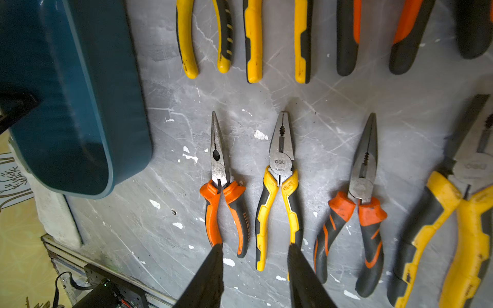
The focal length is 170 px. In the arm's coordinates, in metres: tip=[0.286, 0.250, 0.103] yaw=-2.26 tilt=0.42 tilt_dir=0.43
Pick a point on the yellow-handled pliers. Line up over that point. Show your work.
Yellow-handled pliers: pixel (451, 184)
Where the gripper would land: (283, 188)
Error right in the image ~ 0.116 m
Error up in the image ~ 0.023 m
Image right, in the arm's axes = (cos(yaw), sin(yaw)) = (cos(-2.26), sin(-2.26)) = (-0.636, -0.772)
Image up, in the arm's axes = (-sin(yaw), cos(yaw)) = (0.772, -0.636)
Move = error right * image right + error up * image up = 0.116 * (-0.636, -0.772) + 0.023 * (0.772, -0.636) = (-0.056, -0.104) m
New position = tip + move = (0.286, 0.250) + (-0.056, -0.104) = (0.230, 0.146) m
Distance to move = sqrt((-0.056)**2 + (-0.104)**2) = 0.118 m
Lined up already (within 0.02 m)? 0.118 >= 0.02, so no
